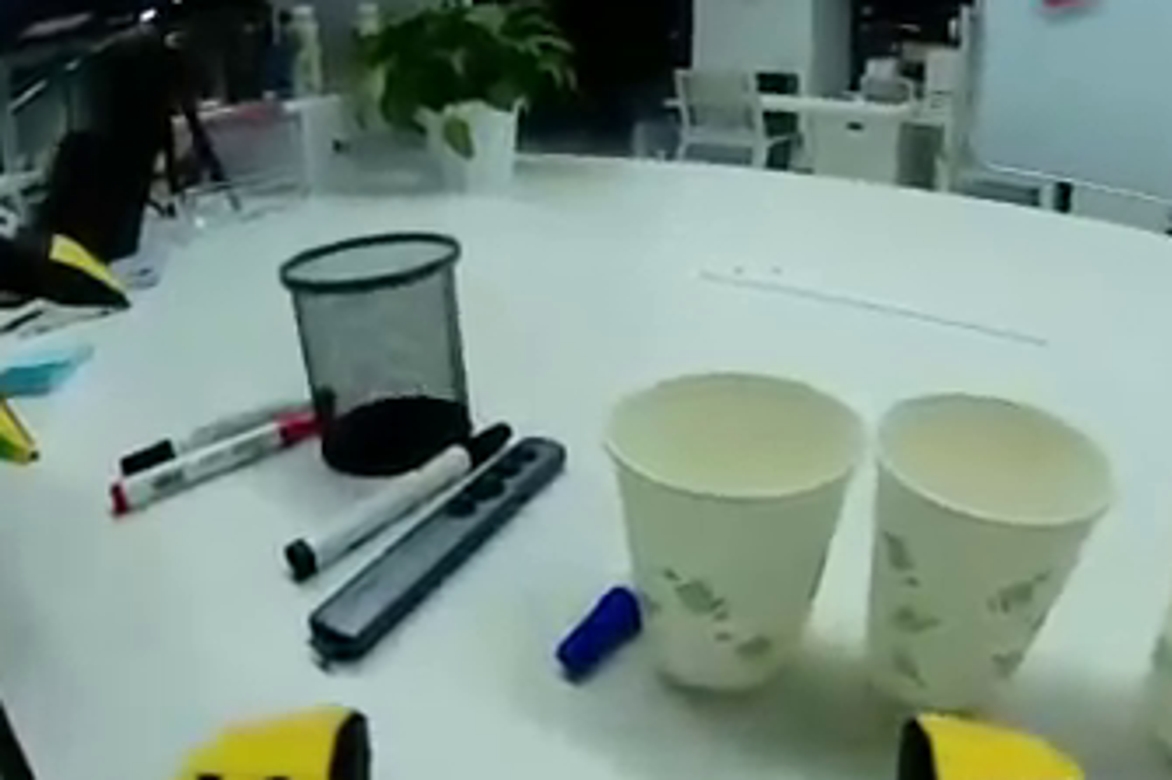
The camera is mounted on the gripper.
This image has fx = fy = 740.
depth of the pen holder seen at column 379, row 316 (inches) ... 12.0
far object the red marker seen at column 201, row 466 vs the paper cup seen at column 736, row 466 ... red marker
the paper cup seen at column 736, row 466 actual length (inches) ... 3.9
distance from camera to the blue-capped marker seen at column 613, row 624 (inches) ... 9.1
